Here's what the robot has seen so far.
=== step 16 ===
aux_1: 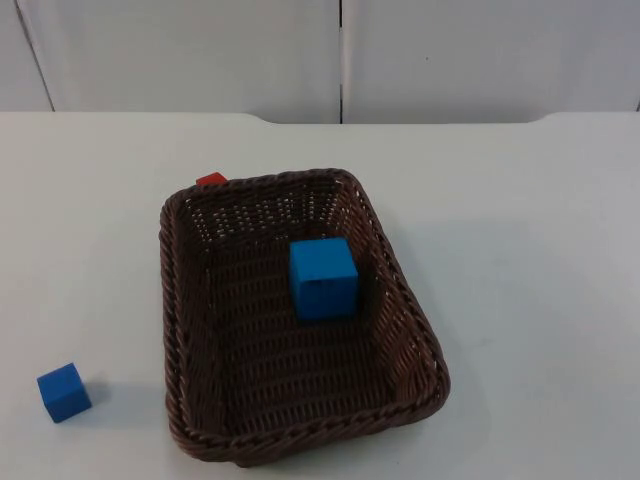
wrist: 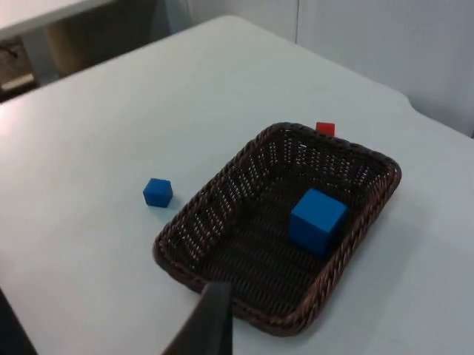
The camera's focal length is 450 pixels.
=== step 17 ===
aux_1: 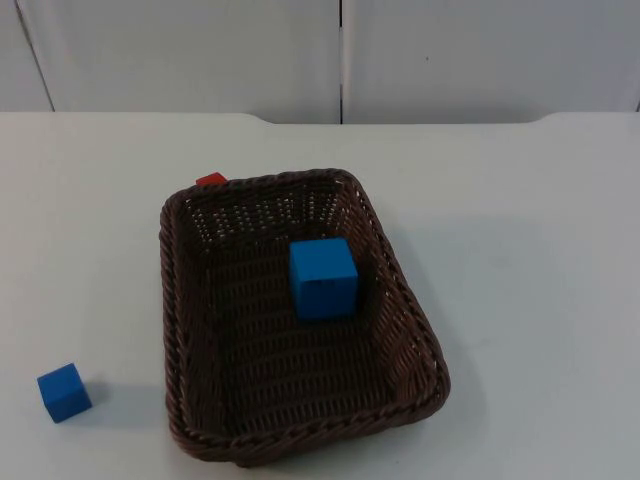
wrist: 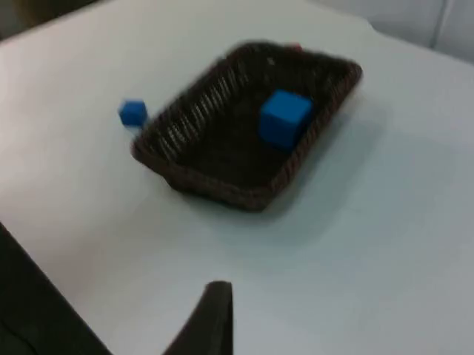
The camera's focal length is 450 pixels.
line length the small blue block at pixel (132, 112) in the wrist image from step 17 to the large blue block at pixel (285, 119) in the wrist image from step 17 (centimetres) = 22.3
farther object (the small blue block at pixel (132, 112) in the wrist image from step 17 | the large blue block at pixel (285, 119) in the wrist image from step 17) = small blue block
